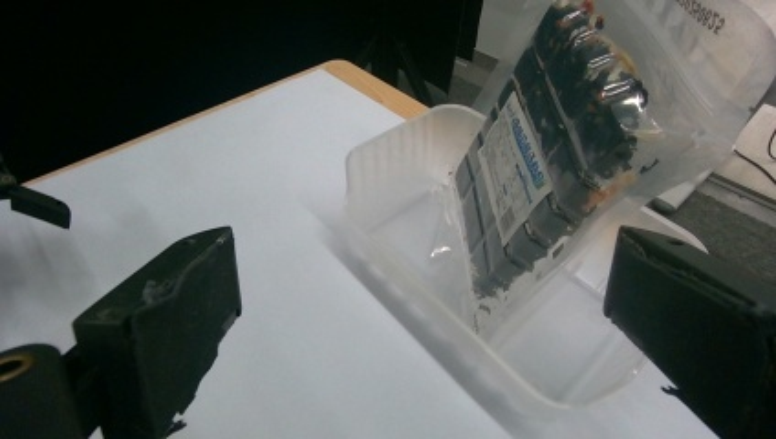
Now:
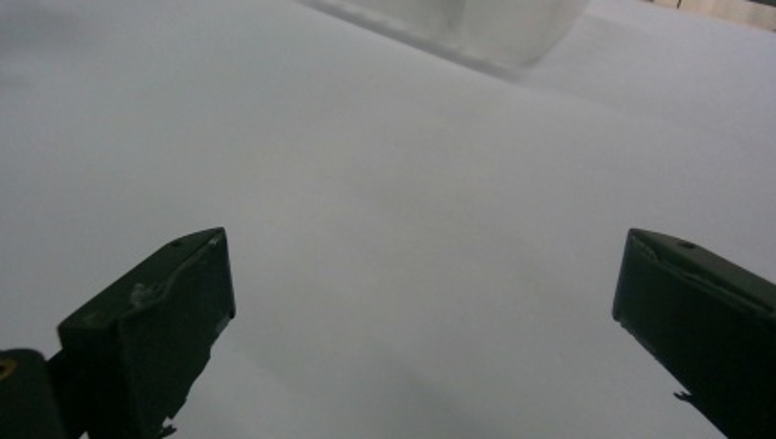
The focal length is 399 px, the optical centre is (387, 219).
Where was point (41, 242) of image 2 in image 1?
out of view
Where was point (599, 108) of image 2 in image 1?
out of view
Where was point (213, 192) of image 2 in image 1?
out of view
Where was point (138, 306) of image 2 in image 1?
on the gripper
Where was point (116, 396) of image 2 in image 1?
on the gripper
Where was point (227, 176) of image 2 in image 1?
out of view
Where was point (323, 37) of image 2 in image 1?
[341, 316]
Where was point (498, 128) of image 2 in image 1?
out of view
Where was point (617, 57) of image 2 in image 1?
[655, 411]
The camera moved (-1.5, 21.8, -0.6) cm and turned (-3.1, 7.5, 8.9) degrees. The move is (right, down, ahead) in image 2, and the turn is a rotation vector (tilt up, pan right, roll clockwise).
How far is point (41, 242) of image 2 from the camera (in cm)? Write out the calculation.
Same point in image 1: out of view, so can't triangulate
Estimated depth ~ 19.9 cm
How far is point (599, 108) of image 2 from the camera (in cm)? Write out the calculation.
Same point in image 1: out of view, so can't triangulate
Estimated depth ~ 26.9 cm
